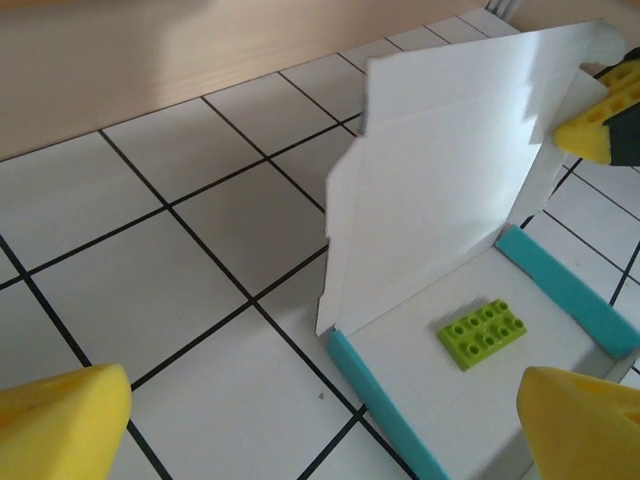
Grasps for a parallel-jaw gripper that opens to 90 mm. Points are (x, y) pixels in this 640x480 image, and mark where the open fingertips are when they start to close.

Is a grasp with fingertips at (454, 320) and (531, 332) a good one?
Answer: No

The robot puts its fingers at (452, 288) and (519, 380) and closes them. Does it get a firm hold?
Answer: Yes

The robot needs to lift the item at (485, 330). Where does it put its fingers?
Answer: [[468, 298], [496, 375]]

